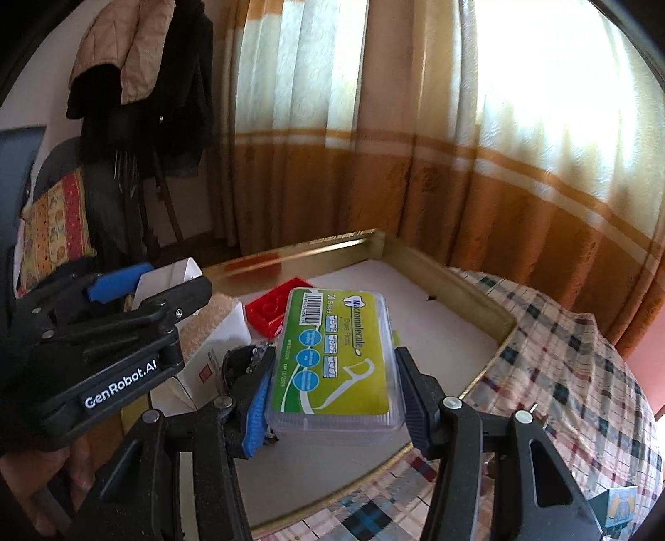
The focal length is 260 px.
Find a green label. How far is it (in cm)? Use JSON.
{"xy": [331, 371], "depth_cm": 9.5}
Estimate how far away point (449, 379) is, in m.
0.18
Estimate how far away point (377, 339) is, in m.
0.11
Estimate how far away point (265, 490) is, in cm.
10.7
